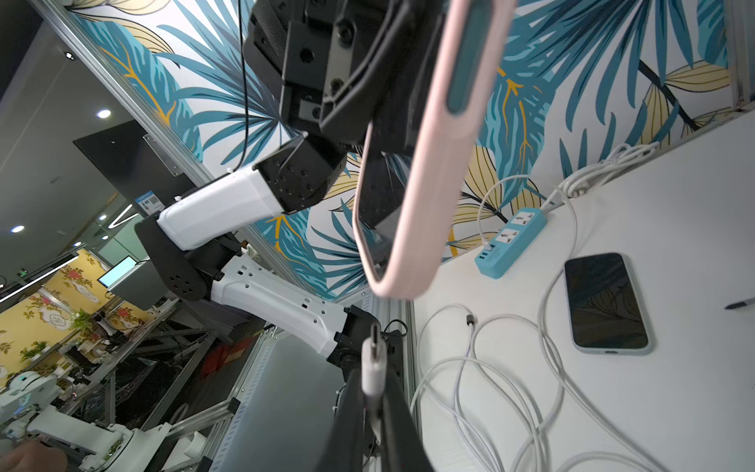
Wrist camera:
**Question:** How long is the blue power strip in reality?
**Answer:** 165 mm

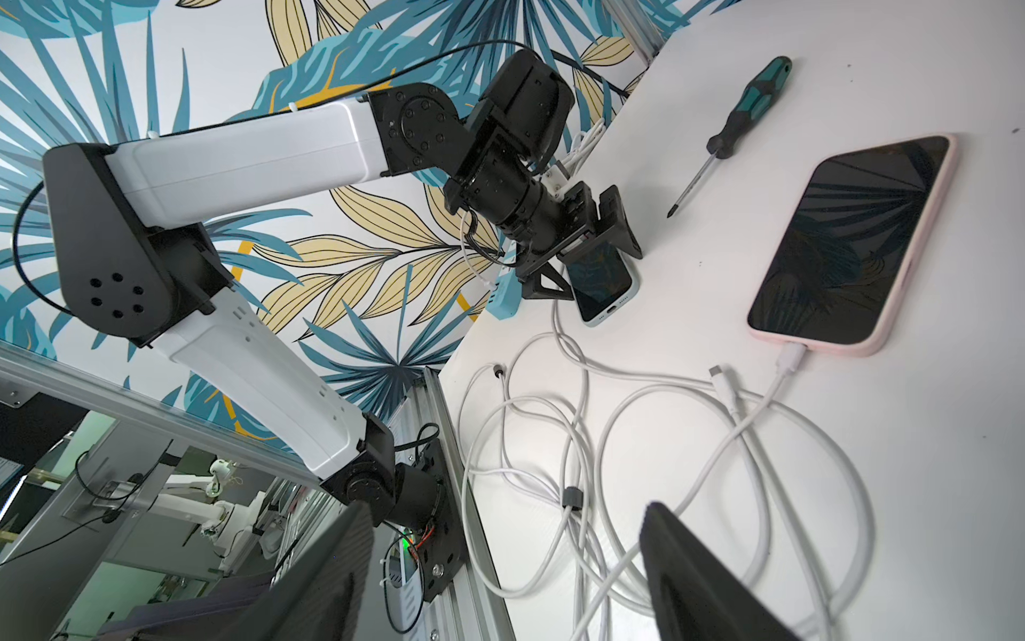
**Question:** How long is the phone at <830, 292> in reality?
**Answer:** 152 mm

